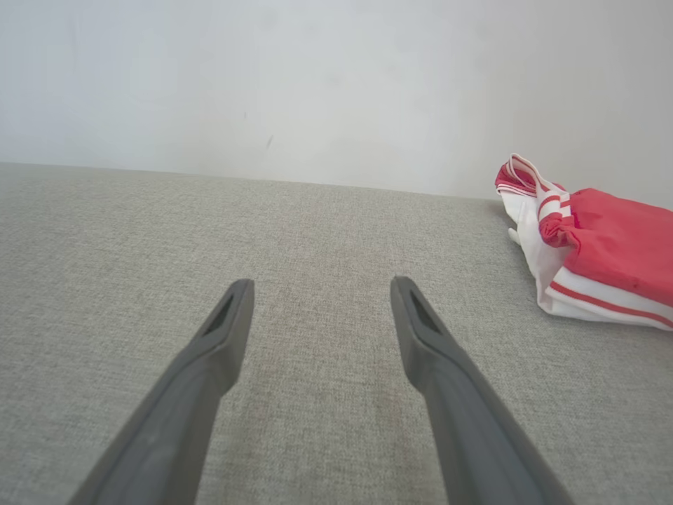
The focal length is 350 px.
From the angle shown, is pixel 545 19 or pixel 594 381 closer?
pixel 594 381

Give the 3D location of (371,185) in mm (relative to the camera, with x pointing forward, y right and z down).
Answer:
(522, 53, -100)

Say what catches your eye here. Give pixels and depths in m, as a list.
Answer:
- pale wall (235, 70): 0.472 m

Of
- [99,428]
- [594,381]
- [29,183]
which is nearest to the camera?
[99,428]

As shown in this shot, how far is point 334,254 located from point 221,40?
39.2cm

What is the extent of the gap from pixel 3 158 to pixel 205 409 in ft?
2.441

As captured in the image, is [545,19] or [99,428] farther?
[545,19]

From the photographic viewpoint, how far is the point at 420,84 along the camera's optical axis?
1.505 ft

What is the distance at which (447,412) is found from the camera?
70 millimetres

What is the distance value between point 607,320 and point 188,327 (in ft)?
0.696

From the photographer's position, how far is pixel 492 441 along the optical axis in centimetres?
6.1

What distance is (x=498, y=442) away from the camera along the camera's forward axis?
6.0 cm

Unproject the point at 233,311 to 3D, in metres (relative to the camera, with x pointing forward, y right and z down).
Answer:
(0.093, -0.028, 0.016)

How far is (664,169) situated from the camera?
18.40 inches

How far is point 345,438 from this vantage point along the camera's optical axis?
0.122 metres

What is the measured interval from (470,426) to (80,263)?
22.5 centimetres

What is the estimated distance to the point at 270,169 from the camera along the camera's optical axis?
52.9 centimetres

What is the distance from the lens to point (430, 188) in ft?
1.691
